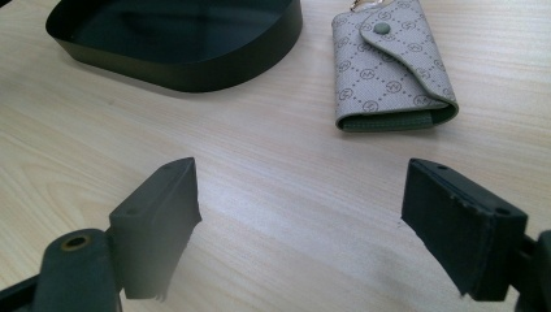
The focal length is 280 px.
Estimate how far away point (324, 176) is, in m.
0.165
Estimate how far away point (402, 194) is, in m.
0.149
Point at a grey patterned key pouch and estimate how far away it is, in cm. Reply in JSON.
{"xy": [395, 92], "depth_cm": 16.0}
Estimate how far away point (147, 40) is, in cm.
28.9
